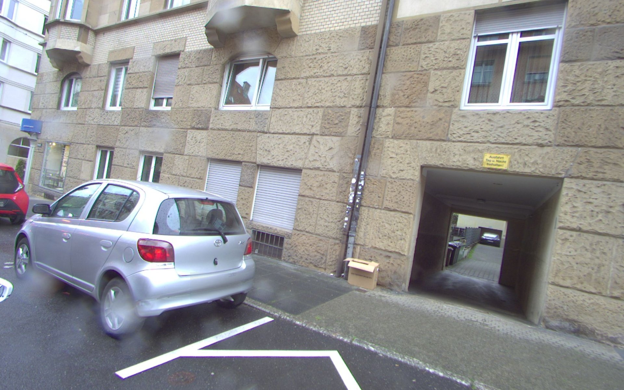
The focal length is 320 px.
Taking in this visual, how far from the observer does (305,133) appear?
7.46 metres

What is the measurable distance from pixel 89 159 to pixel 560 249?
14877 mm

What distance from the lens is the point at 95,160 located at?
40.8ft

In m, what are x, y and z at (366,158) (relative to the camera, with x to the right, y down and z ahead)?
(1.09, -0.90, 6.54)

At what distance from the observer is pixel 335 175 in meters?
7.03

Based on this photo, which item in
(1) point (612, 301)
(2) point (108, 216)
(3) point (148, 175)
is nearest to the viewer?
(2) point (108, 216)

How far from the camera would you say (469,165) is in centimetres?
567

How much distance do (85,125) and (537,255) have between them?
1584cm

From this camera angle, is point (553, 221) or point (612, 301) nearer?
point (612, 301)

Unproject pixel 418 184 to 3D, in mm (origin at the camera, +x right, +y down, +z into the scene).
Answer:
(2006, -361, 6139)

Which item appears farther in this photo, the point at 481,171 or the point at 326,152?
the point at 326,152

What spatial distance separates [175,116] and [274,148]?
4220 millimetres

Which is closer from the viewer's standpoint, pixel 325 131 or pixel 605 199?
pixel 605 199

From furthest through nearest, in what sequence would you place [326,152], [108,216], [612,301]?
[326,152] → [612,301] → [108,216]

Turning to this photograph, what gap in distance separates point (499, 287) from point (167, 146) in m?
12.9

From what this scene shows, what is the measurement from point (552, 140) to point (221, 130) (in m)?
7.49

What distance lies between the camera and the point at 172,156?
9910 millimetres

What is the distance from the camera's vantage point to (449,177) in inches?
280

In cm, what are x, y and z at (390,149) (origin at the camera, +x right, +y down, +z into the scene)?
(154, -103, 639)

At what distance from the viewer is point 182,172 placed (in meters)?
9.60

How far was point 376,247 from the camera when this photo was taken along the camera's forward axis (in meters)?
6.42

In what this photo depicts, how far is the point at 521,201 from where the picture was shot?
9.05 m

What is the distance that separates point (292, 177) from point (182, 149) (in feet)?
13.6
